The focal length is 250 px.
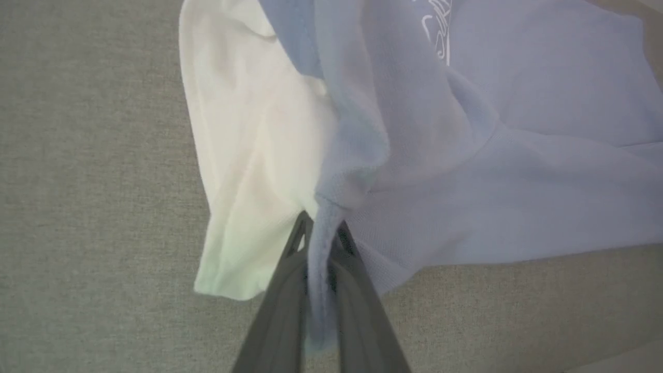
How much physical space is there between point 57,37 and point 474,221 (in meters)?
0.296

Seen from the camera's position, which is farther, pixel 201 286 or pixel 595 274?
pixel 595 274

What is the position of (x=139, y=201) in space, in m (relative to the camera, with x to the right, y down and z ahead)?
(-0.103, 0.012, 0.136)

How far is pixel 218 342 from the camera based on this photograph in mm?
137

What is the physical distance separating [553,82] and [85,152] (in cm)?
35.4

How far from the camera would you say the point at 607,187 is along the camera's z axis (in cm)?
21.0

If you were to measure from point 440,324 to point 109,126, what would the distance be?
0.243 metres

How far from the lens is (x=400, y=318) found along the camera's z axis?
6.74 inches

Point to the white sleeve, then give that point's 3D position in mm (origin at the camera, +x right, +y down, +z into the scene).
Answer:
(248, 129), at (-44, -28, 139)

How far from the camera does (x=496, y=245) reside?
0.184 metres

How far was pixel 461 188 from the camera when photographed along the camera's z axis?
180mm

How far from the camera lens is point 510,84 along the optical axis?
0.682 feet

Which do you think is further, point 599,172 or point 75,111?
point 599,172

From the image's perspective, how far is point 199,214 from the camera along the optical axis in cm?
14.1

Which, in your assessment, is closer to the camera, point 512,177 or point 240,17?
point 240,17

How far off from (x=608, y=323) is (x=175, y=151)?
14.21 inches

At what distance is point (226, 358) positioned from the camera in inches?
5.39

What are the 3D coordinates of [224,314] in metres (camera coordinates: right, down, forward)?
(-0.058, 0.074, 0.139)
